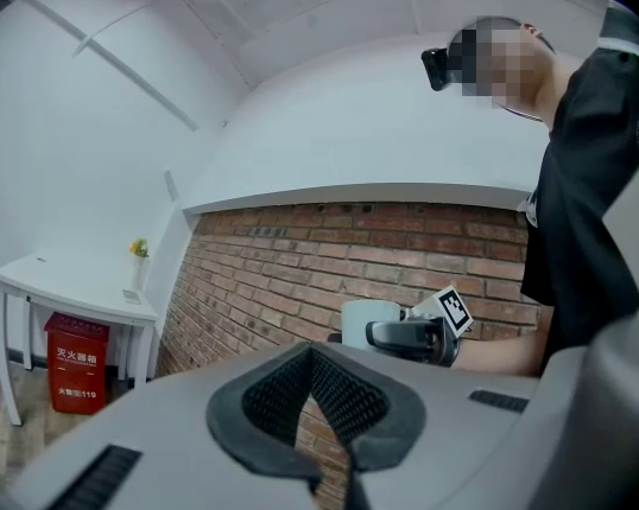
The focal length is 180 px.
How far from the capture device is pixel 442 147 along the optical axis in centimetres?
43.5

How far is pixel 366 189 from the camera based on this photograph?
1.708ft

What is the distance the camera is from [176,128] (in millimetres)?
974

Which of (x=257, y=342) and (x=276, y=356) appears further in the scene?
(x=257, y=342)

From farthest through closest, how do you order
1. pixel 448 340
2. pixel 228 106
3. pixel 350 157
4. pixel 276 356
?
1. pixel 228 106
2. pixel 350 157
3. pixel 448 340
4. pixel 276 356

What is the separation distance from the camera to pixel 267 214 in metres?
0.829

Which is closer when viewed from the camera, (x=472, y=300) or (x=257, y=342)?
(x=472, y=300)

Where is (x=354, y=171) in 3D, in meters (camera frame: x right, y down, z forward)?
(0.110, -0.260, 0.526)

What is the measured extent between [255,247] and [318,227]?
0.315 metres

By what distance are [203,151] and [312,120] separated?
104.3 centimetres

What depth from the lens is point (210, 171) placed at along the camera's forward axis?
1021 mm

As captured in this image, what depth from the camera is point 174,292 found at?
1.015 m

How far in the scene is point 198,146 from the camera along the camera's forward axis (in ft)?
3.760

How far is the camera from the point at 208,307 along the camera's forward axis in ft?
2.623

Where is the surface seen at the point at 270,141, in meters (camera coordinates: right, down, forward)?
(-0.244, -0.581, 0.809)

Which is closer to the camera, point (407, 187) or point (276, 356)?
point (276, 356)

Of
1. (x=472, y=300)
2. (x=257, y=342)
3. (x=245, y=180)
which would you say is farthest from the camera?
(x=245, y=180)

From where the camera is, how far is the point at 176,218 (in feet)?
3.390

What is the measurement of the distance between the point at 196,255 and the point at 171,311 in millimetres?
438

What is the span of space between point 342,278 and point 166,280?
121.7 centimetres

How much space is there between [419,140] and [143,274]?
1.611 m

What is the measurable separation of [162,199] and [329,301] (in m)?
1.388

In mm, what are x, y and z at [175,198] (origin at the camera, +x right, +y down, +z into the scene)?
(-1049, -424, 1058)
